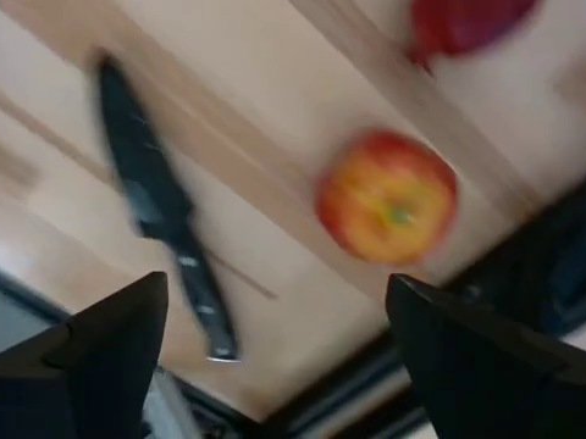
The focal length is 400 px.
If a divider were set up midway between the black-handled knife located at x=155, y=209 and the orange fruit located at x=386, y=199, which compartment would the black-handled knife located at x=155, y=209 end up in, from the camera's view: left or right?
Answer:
left
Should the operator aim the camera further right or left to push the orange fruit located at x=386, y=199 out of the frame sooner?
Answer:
left
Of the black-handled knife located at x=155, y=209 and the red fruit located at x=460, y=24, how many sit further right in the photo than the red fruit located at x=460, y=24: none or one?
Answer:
none
